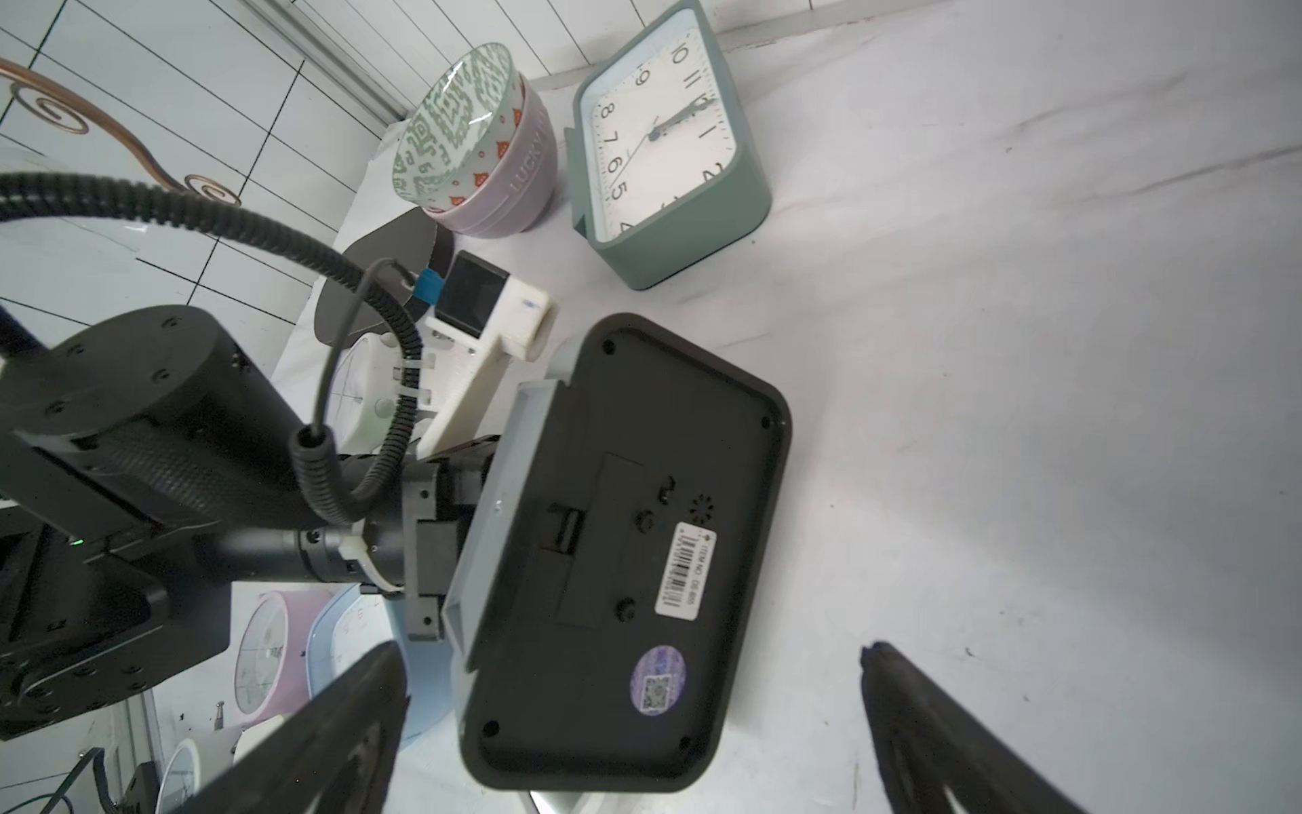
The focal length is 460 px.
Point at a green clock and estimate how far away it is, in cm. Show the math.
Location: (671, 196)
Opposite edges: (570, 188), (741, 109)
Span in pixels = √((741 - 570)² + (188 - 109)²) = 188 px
True span ≈ 11.0 cm
Depth = focal length × true span / span in pixels = 460 × 11.0 / 188 = 26.9 cm
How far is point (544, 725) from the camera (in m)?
0.143
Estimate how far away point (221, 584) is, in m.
0.201
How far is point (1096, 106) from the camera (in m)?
0.186
